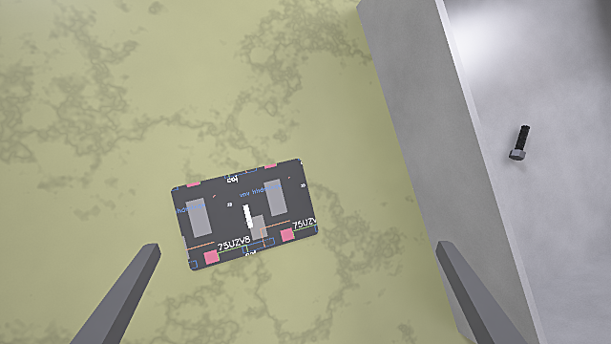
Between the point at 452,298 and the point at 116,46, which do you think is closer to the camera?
the point at 116,46

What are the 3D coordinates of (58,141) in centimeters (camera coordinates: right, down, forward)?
(-14.4, -1.8, 18.2)

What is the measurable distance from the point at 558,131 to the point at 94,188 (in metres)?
0.351

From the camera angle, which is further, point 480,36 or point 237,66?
point 480,36

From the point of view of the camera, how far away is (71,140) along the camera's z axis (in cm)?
18.4

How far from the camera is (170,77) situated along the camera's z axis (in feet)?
0.649

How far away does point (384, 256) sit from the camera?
0.227 m

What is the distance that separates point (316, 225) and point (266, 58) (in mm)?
118

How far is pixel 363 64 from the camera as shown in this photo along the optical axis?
228 mm

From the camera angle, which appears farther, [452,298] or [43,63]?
[452,298]

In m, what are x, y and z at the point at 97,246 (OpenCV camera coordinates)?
(-0.123, 0.044, 0.185)

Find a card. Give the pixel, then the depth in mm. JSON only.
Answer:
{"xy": [243, 213], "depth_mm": 204}

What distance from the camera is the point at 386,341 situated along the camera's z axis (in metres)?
0.224

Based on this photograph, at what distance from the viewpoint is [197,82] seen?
20.1cm

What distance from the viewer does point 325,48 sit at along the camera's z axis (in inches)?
8.75

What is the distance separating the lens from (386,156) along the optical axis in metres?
0.230

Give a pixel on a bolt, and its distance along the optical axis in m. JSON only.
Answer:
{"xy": [520, 144], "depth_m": 0.246}

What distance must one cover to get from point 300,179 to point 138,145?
10.3 centimetres

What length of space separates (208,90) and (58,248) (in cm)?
12.8

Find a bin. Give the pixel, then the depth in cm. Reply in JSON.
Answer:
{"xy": [542, 191], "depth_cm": 25.8}
